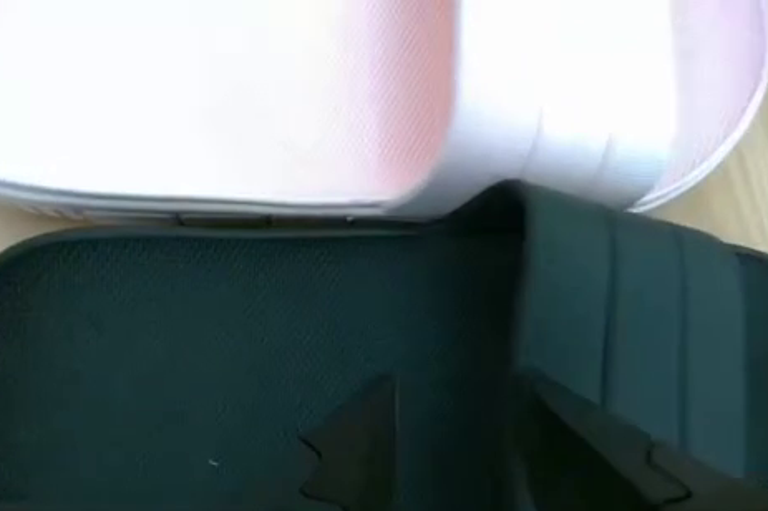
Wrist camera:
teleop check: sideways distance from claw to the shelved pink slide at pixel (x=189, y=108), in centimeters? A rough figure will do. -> 7 cm left
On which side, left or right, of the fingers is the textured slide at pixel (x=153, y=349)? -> Left
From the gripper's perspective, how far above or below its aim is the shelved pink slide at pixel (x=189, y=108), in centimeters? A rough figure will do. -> 5 cm up
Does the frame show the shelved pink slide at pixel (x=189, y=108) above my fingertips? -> Yes
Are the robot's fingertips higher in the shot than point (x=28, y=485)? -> Yes
